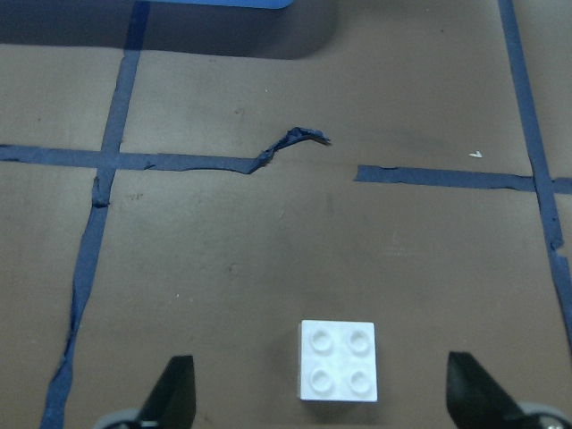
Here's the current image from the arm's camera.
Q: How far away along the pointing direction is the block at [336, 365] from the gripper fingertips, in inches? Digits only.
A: 0.5
